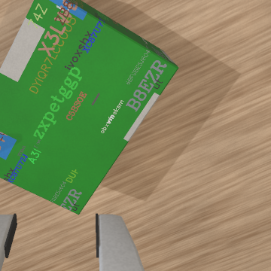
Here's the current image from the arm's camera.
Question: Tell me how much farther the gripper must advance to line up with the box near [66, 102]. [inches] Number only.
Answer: 3.9

